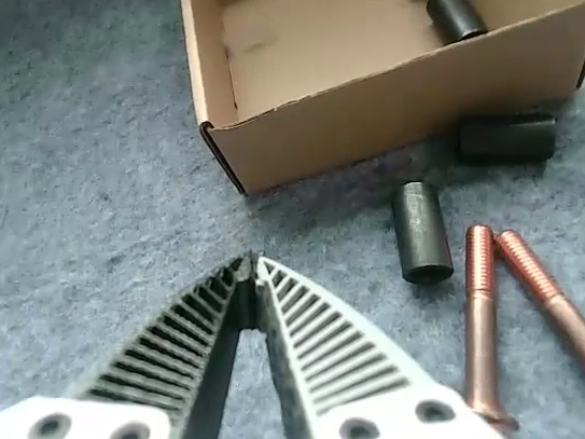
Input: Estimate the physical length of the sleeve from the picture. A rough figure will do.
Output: Approx. 4 cm.
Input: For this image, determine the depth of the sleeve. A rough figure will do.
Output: Approx. 17 cm.
